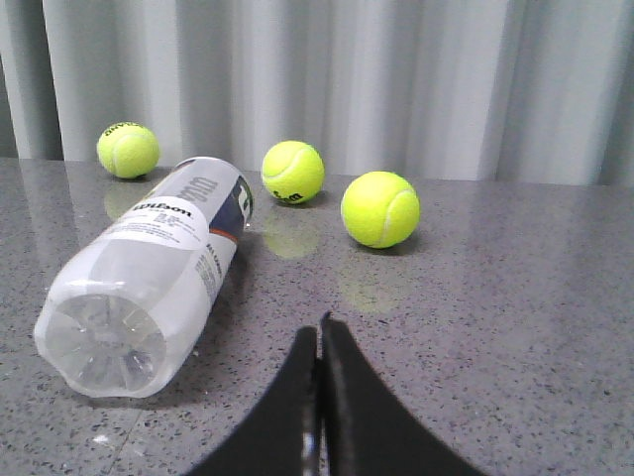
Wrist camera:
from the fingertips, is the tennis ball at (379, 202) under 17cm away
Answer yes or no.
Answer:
no
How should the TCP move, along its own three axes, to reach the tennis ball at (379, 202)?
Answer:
right: 4.9cm, down: 5.0cm and forward: 28.0cm
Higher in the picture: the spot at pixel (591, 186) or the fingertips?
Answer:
the spot at pixel (591, 186)
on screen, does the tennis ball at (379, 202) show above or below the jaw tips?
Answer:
above
